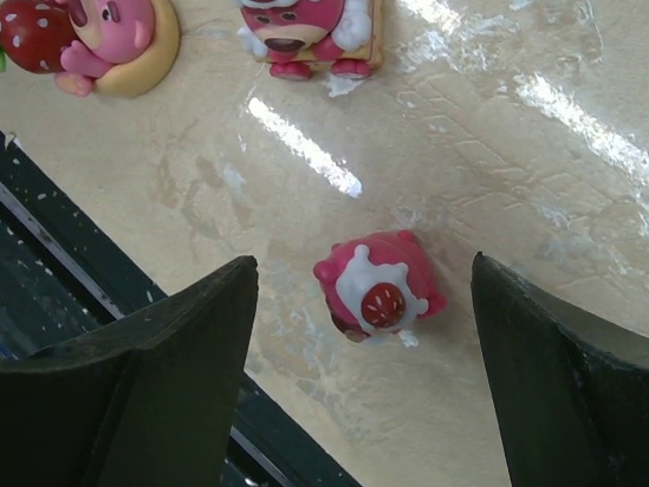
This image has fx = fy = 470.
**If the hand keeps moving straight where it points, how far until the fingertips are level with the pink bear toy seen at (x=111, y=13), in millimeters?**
About 101 millimeters

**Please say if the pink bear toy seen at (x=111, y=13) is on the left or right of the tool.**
Left

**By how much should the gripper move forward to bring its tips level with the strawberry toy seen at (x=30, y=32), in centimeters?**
About 9.0 centimeters

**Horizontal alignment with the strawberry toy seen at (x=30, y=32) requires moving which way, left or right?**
Left

